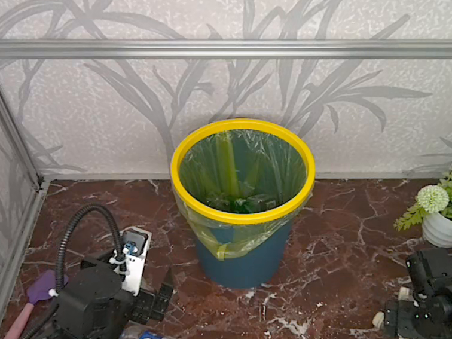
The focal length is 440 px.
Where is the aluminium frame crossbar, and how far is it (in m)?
(18, 46), 0.973 m
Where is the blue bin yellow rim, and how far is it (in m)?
(239, 184), 1.036 m
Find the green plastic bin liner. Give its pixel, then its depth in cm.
(241, 171), 100.9 cm
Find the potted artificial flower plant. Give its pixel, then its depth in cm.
(447, 211), 99.9 cm
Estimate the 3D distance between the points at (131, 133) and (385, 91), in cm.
65.9
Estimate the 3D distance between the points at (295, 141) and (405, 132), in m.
0.455
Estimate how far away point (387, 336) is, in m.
0.785
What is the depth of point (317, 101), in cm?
111.2
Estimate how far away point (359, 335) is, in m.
0.943
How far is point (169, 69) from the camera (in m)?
1.035
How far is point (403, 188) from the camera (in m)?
1.231
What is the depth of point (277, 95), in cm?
109.6
